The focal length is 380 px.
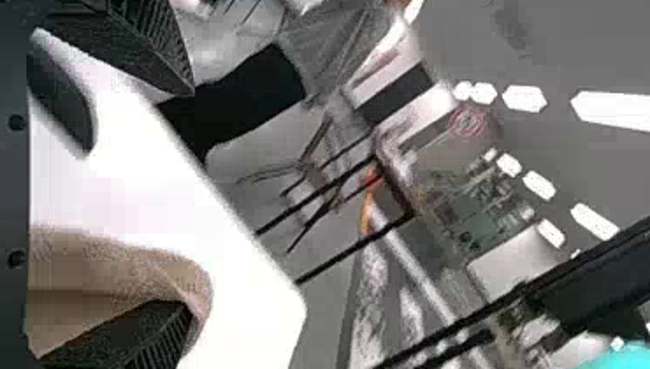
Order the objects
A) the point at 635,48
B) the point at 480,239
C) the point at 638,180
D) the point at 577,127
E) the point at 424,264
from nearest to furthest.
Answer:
the point at 635,48 < the point at 638,180 < the point at 577,127 < the point at 424,264 < the point at 480,239

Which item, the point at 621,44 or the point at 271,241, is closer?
the point at 271,241

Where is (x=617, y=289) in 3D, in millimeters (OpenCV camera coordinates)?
(1202, 430, 1476)

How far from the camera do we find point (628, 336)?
1.505 meters

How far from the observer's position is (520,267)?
7652mm

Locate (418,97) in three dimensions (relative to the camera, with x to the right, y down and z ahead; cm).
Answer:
(190.3, -175.5, 761.8)

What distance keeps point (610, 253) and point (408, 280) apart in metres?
3.329

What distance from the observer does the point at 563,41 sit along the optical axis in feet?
11.636

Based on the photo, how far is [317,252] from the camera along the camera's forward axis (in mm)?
2967

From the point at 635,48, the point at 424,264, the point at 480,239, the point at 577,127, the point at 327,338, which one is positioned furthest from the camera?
the point at 480,239

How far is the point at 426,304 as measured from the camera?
187.56 inches

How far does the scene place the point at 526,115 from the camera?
5.144m

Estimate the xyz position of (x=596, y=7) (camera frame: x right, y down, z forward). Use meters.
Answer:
(2.188, -1.426, 2.936)

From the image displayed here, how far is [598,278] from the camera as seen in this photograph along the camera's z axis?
152.9cm

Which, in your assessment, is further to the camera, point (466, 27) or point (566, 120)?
point (466, 27)

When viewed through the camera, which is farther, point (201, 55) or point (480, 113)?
point (480, 113)

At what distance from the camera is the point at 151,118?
613mm

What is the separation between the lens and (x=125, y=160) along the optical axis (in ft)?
1.659

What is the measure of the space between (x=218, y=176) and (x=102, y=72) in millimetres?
1850

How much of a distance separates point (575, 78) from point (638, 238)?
2.864m

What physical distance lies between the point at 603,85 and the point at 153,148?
4160 mm

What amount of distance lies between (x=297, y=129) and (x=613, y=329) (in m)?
3.544

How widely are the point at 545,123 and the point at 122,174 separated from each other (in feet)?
17.727
